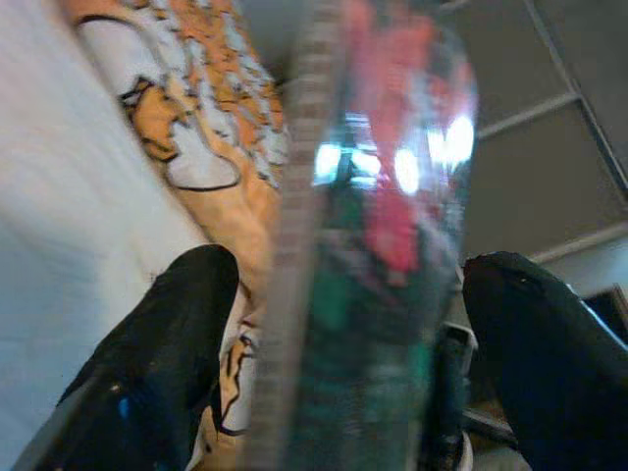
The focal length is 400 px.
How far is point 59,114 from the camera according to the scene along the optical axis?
335 millimetres

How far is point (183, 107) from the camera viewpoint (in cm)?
50.7

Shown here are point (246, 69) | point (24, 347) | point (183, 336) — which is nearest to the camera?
point (183, 336)

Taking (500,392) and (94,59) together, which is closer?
(500,392)

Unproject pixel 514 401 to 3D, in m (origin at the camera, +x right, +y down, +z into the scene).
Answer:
(0.039, 0.031, 0.078)

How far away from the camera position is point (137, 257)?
0.365 meters

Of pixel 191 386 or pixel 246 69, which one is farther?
pixel 246 69

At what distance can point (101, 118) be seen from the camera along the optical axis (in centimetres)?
39.0

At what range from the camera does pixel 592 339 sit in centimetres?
6.5

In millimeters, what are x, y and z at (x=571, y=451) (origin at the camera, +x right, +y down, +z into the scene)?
(42, 34, 65)

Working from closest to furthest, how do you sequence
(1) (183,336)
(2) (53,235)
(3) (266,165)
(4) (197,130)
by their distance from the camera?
(1) (183,336)
(2) (53,235)
(4) (197,130)
(3) (266,165)

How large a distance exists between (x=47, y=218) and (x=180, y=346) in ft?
0.908

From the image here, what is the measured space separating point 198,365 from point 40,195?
0.281 metres

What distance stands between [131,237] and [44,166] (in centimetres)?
9.4

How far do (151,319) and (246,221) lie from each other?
459mm

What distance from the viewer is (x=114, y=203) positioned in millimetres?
361

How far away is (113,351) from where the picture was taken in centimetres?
6.2

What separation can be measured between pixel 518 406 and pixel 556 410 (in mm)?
10

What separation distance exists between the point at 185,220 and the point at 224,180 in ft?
0.250

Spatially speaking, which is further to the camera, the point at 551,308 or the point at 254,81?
the point at 254,81

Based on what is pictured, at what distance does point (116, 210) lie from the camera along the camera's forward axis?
1.181 feet

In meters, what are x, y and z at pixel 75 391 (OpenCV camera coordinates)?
(-0.035, 0.022, 0.058)

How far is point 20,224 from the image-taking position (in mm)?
260
